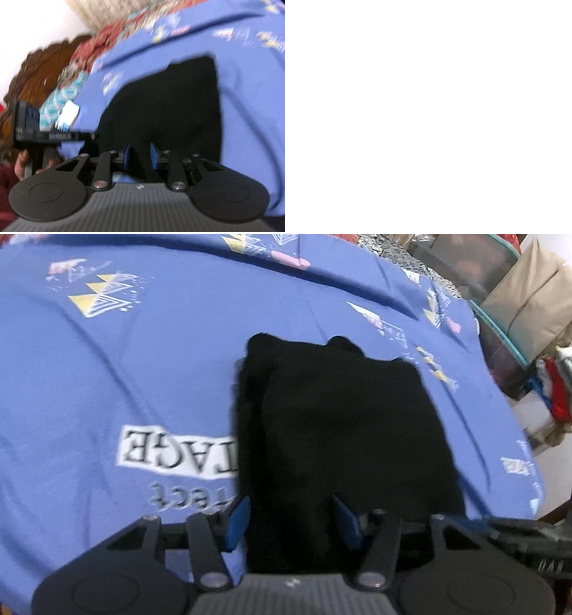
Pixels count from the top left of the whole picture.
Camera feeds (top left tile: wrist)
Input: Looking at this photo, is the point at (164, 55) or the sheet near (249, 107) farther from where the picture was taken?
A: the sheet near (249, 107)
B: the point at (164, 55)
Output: B
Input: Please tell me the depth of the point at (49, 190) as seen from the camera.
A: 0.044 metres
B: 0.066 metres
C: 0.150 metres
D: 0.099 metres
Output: A
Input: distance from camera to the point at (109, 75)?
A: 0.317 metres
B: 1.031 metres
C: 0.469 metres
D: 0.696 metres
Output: C
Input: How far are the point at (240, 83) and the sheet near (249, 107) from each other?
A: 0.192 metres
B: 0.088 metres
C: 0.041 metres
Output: C
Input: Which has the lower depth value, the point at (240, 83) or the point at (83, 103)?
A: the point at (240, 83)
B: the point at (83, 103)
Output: A
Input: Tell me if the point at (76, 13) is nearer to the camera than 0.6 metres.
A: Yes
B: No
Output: B
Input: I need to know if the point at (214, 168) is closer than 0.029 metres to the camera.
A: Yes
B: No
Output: B
